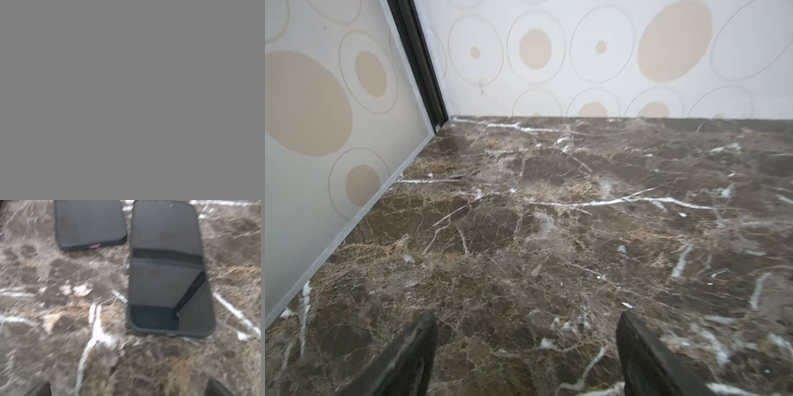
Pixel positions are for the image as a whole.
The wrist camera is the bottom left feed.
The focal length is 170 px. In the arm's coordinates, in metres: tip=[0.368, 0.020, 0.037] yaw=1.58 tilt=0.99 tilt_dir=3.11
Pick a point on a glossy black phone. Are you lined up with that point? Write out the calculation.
Glossy black phone: at (168, 262)
Going straight down, the gripper lands at: (124, 390)
Gap right in the picture ≈ 0.042 m
Gap up in the picture ≈ 0.099 m
Picture right, in the arm's axes = (cos(yaw), sin(yaw)) = (cos(1.58), sin(1.58)) = (-0.009, 1.000)
Picture up, in the arm's axes = (-sin(yaw), cos(yaw)) = (-1.000, -0.009)
Move = gap right · picture right + gap up · picture up = 0.042 · (-0.009, 1.000) + 0.099 · (-1.000, -0.009) = (-0.099, 0.041) m
Goal = tip + move = (0.368, 0.020) + (-0.099, 0.041) = (0.269, 0.061) m
Length of the move = √((-0.099)² + 0.041²) = 0.107 m
Lined up (within 0.02 m)? 0.107 ≥ 0.02, so no
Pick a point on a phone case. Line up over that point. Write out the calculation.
Phone case: at (87, 200)
Going straight down, the gripper lands at: (124, 390)
Gap right in the picture ≈ -0.042 m
Gap up in the picture ≈ 0.178 m
Picture right, in the arm's axes = (cos(yaw), sin(yaw)) = (cos(1.58), sin(1.58)) = (-0.009, 1.000)
Picture up, in the arm's axes = (-sin(yaw), cos(yaw)) = (-1.000, -0.009)
Move = gap right · picture right + gap up · picture up = -0.042 · (-0.009, 1.000) + 0.178 · (-1.000, -0.009) = (-0.178, -0.044) m
Goal = tip + move = (0.368, 0.020) + (-0.178, -0.044) = (0.190, -0.024) m
Length of the move = √((-0.178)² + (-0.044)²) = 0.183 m
Lined up already (within 0.02 m)? 0.183 ≥ 0.02, so no
